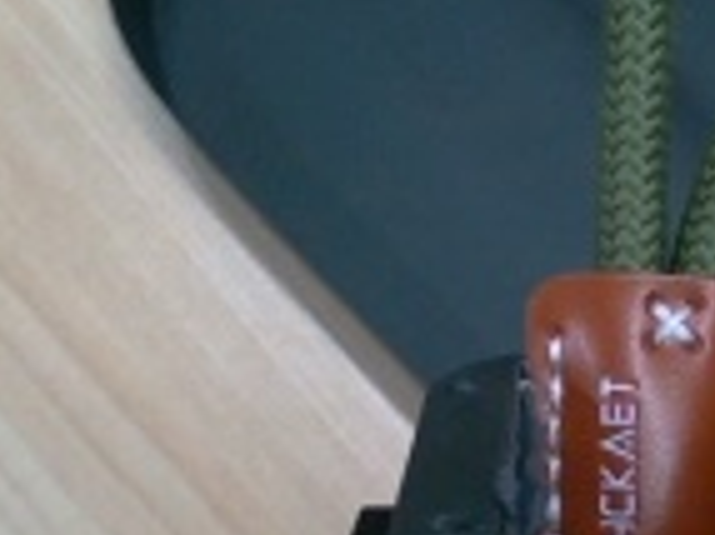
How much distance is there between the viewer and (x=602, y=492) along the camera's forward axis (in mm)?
93

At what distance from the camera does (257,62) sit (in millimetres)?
299

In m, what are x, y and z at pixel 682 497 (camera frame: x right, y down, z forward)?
(0.028, 0.020, 0.091)

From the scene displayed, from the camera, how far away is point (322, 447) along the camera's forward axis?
25.7 cm

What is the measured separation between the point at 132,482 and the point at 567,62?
0.487 feet

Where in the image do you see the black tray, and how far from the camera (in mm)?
[332, 62], 294 mm

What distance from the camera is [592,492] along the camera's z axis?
93 millimetres

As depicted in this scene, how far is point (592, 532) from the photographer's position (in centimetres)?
9.2

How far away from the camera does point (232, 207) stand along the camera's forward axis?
0.933ft

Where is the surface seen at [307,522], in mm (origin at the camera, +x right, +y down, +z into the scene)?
(-11, 59, 251)

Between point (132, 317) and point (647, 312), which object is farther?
point (132, 317)

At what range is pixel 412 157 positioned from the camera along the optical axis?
0.918 ft

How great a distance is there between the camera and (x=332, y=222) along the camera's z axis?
0.278m

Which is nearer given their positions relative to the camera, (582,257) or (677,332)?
(677,332)

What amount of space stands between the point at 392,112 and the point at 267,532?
110mm

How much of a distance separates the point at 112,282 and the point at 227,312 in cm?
3.0

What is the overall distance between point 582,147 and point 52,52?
0.142 metres
